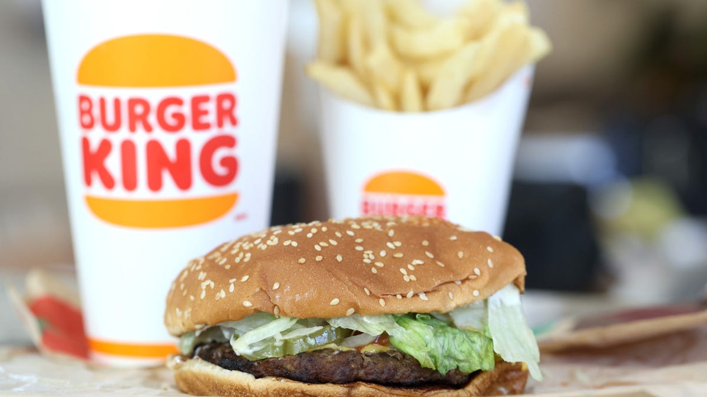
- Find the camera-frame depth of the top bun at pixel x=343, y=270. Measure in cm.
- 31.6 centimeters
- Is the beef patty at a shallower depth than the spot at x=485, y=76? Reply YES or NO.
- YES
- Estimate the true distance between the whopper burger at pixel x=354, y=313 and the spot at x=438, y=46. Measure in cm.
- 14.8 centimeters
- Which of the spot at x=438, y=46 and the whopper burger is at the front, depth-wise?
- the whopper burger
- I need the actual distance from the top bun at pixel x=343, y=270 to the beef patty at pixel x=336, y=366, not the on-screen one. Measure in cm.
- 3.0 centimeters
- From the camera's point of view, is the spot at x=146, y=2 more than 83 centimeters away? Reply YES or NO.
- NO
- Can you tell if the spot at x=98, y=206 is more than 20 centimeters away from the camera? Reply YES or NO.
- YES
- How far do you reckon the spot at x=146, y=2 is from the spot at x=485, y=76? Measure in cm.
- 14.3 centimeters
